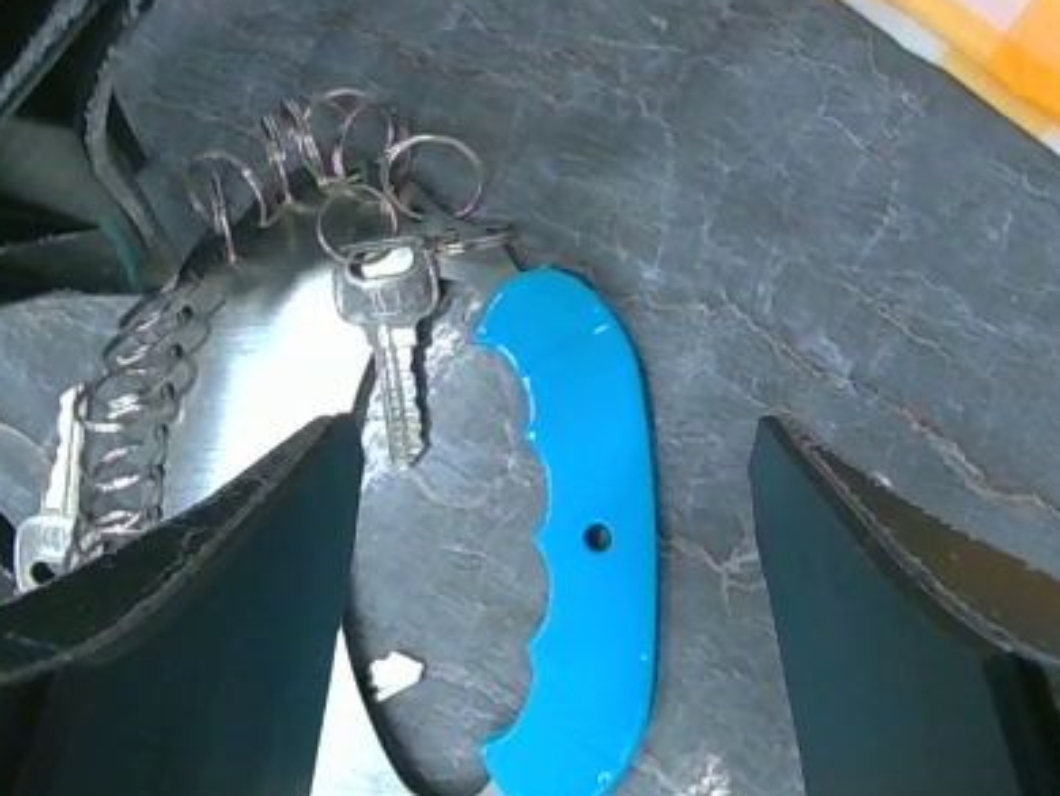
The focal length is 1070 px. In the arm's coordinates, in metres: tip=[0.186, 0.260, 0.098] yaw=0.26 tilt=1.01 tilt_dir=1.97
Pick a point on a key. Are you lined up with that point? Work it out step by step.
Key: pixel (390, 292)
Spot straight below the gripper: (646, 436)
Offset right in the picture ≈ -0.059 m
Offset up in the picture ≈ 0.034 m
Picture right, in the arm's axes = (cos(yaw), sin(yaw)) = (cos(0.26), sin(0.26)) = (0.966, 0.257)
Picture up, in the arm's axes = (-sin(yaw), cos(yaw)) = (-0.257, 0.966)
Move = offset right × picture right + offset up × picture up = -0.059 × (0.966, 0.257) + 0.034 × (-0.257, 0.966) = (-0.066, 0.018) m
New position = tip + move = (0.186, 0.260) + (-0.066, 0.018) = (0.120, 0.278) m
Length of the move = √((-0.066)² + 0.018²) = 0.068 m
Lined up (within 0.02 m)? 0.068 ≥ 0.02, so no
